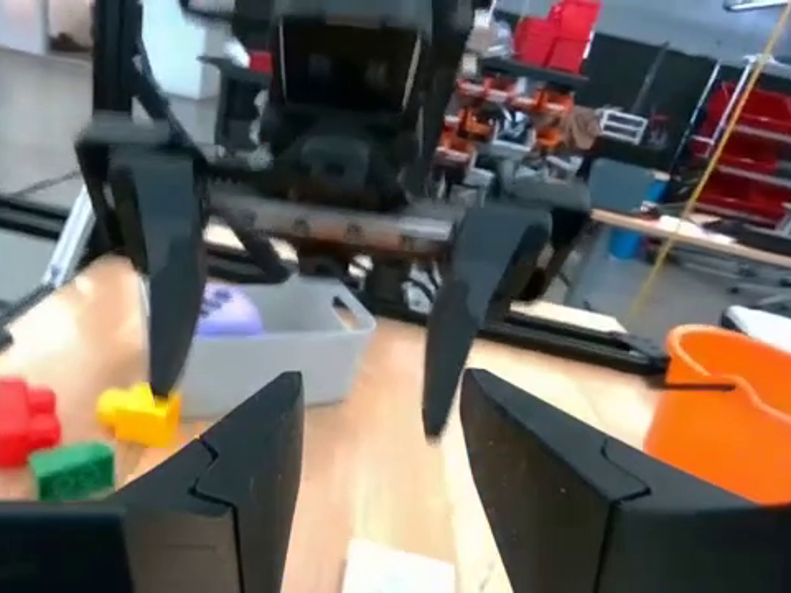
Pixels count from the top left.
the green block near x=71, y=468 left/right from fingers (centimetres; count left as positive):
17.3
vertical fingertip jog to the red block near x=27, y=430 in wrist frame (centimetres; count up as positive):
-14.9
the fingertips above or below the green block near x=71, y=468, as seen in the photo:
above
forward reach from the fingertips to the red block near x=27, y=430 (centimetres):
20.1
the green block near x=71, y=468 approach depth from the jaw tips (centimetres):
17.8
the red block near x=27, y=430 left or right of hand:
left
